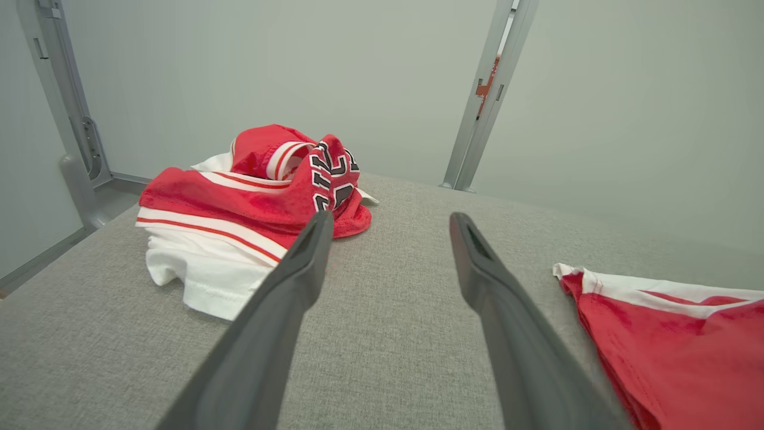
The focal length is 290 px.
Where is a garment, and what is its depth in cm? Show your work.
Location: (227, 211)
Endpoints: (151, 276), (343, 146)
Apparent span = sqrt((343 - 151)^2 + (276 - 146)^2) = 232 px
Physical span: about 18.9 cm
Distance = focal length * physical span / apparent span = 290 * 18.9 / 232 = 23.6 cm
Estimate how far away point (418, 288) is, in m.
0.257
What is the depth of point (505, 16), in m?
0.580
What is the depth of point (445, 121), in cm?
69.3
